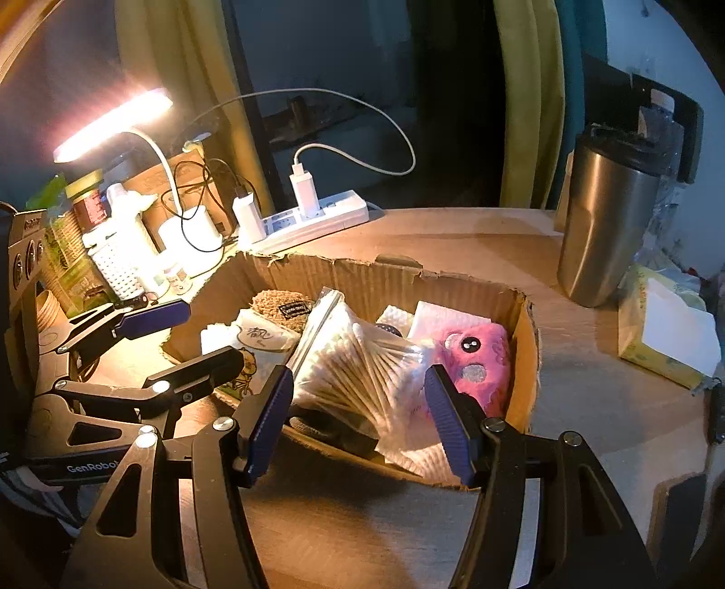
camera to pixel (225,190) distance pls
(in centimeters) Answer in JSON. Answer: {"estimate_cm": 42.0}
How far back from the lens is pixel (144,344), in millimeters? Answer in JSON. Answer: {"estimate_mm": 283}
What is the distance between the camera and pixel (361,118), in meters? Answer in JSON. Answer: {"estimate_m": 0.534}
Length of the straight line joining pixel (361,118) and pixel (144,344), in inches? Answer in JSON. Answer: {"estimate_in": 23.5}
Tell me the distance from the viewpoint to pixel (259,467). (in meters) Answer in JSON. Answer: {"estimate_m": 0.067}
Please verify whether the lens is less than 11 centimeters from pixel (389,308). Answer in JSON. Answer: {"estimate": false}
